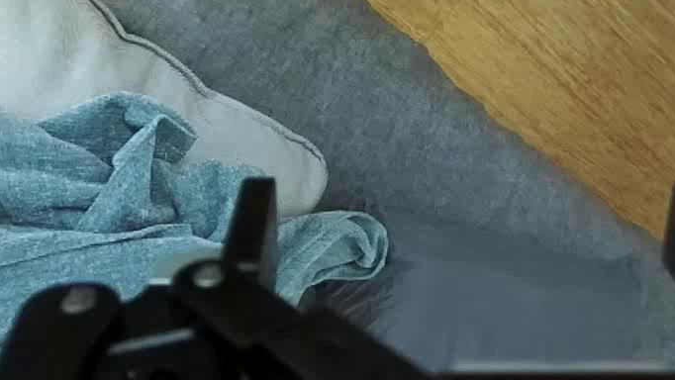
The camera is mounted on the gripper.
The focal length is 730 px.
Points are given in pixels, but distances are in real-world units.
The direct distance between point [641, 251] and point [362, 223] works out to 48.2 centimeters.
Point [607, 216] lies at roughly 99.3 centimeters from the camera.
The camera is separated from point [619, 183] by 153.7 centimeters.
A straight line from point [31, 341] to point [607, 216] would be 98.1 centimeters long.
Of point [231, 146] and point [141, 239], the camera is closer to point [141, 239].
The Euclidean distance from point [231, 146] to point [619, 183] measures 112.5 centimeters.
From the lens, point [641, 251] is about 99.1 centimeters away.
